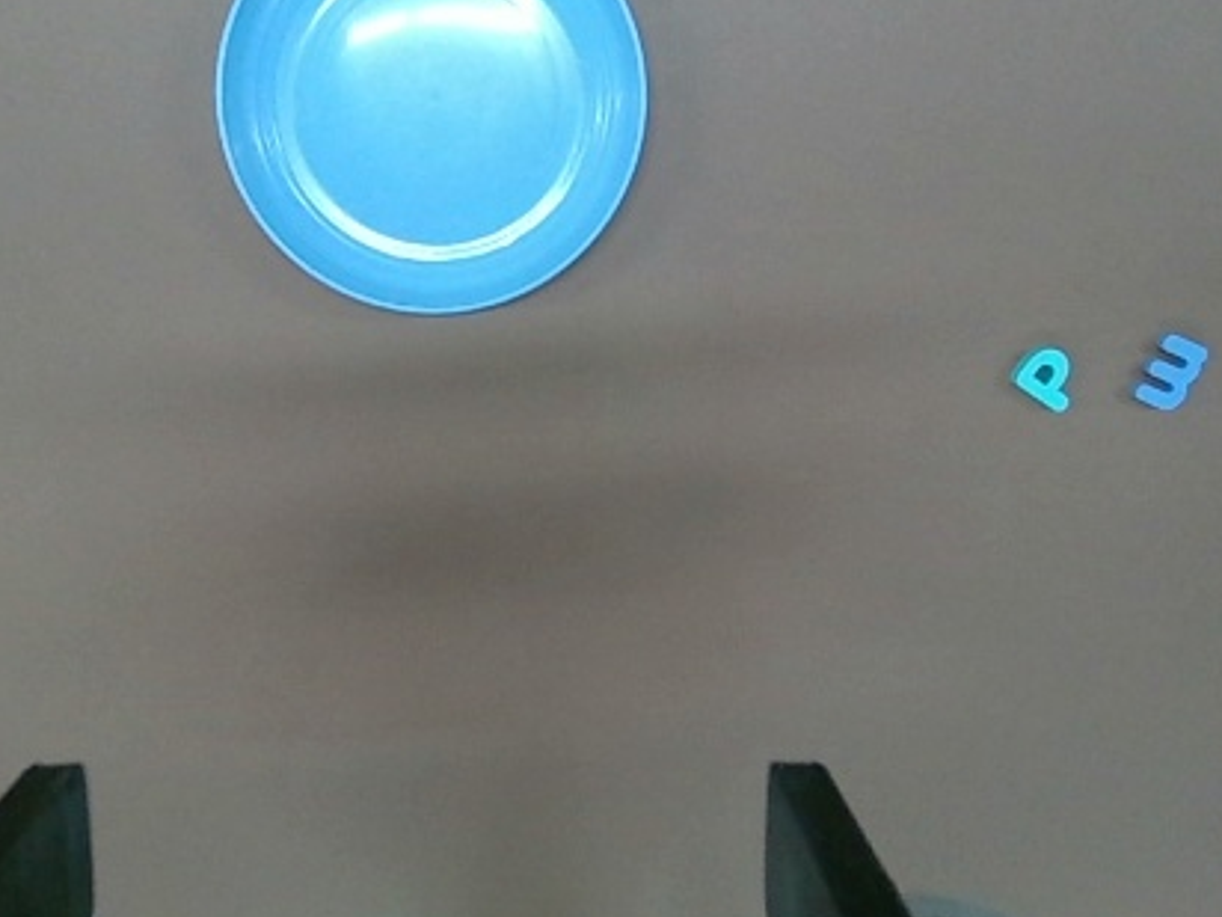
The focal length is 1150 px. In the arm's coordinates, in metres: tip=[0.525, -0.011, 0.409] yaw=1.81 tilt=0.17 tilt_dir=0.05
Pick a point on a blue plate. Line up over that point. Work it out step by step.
Blue plate: pixel (431, 72)
Spot straight below the gripper: (507, 278)
Gap right in the picture ≈ -0.034 m
Gap up in the picture ≈ 0.096 m
Picture right, in the arm's axes = (cos(yaw), sin(yaw)) = (cos(1.81), sin(1.81)) = (-0.237, 0.972)
Picture up, in the arm's axes = (-sin(yaw), cos(yaw)) = (-0.972, -0.237)
Move = gap right * picture right + gap up * picture up = -0.034 * (-0.237, 0.972) + 0.096 * (-0.972, -0.237) = (-0.085, -0.056) m
Target = tip + move = (0.525, -0.011) + (-0.085, -0.056) = (0.440, -0.067) m
Length of the move = sqrt((-0.085)^2 + (-0.056)^2) = 0.102 m
Lined up before moving (within 0.02 m)? 0.102 >= 0.02, so no
